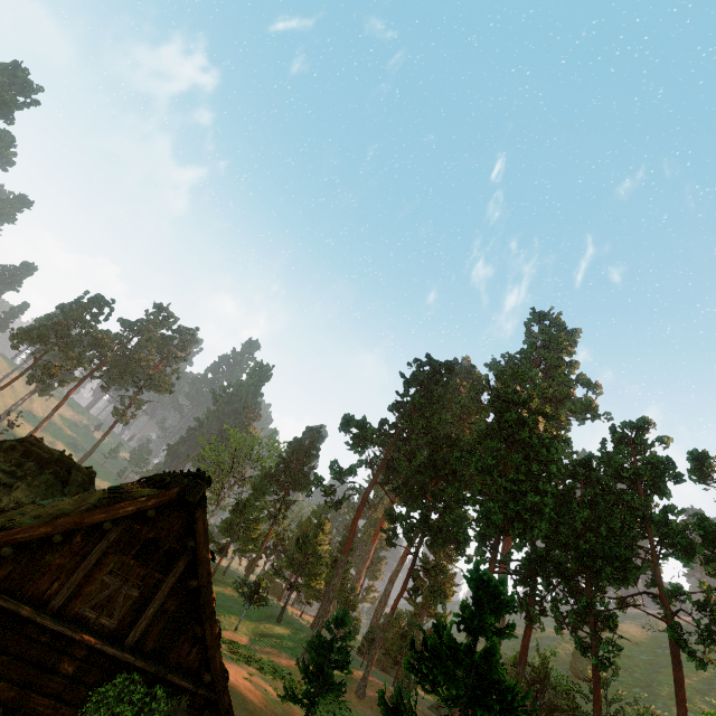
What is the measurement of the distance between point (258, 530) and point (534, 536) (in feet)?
114

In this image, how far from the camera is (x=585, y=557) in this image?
2595cm

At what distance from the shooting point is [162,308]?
7494cm

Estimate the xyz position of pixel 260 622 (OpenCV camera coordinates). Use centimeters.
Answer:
(-1011, 2732, 3697)

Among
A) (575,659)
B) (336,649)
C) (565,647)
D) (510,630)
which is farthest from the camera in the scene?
(565,647)

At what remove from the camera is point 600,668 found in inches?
880

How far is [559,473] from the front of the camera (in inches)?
1187

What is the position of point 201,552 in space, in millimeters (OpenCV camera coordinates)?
(-4482, 5574, 10281)

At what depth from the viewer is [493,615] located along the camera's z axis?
10906mm

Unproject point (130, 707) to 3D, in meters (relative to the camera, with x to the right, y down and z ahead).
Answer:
(-5.56, 8.54, 8.74)

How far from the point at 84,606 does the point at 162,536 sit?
7.07ft

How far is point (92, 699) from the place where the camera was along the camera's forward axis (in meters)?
8.50

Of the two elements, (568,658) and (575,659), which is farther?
(568,658)

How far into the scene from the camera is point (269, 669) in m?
27.6

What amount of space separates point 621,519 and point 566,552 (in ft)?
15.9

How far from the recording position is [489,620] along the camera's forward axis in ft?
34.9

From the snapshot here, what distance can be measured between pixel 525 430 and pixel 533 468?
4.27 m

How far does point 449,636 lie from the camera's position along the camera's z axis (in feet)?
33.8

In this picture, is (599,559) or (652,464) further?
(652,464)

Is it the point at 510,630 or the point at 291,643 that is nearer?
the point at 510,630

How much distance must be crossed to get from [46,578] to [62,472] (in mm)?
14283

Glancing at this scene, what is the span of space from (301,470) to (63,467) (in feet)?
128

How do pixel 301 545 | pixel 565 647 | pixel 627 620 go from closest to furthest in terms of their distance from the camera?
1. pixel 301 545
2. pixel 565 647
3. pixel 627 620
